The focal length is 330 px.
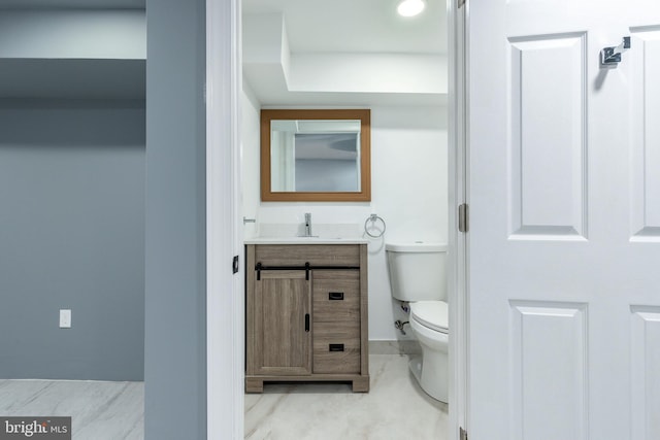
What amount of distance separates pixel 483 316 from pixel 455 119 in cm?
65

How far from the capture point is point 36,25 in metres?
1.60

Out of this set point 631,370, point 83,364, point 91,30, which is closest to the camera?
point 631,370

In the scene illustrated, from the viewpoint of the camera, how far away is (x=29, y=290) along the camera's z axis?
6.77 feet

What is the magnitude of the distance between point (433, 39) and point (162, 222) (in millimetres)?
2026

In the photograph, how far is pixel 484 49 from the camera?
1.03 m

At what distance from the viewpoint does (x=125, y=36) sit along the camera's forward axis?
163 centimetres

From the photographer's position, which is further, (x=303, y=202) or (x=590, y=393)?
(x=303, y=202)

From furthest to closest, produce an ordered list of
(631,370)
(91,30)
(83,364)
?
(83,364)
(91,30)
(631,370)

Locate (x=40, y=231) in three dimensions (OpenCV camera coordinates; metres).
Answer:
(-1.80, 0.07, 2.07)

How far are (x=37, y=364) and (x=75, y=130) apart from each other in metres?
1.48

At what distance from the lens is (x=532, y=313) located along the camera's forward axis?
3.34 ft

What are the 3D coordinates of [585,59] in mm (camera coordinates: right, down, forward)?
(757, -477, 982)

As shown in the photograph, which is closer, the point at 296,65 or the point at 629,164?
the point at 629,164

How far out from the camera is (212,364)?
1.02m

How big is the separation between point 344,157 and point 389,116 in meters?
0.47

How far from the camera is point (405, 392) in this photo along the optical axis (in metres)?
1.94

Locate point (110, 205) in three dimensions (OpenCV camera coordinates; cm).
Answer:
(-137, -9, 207)

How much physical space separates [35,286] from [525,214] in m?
2.69

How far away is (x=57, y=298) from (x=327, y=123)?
213 centimetres

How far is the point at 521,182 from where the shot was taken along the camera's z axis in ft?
3.34

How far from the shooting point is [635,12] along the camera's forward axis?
960 millimetres
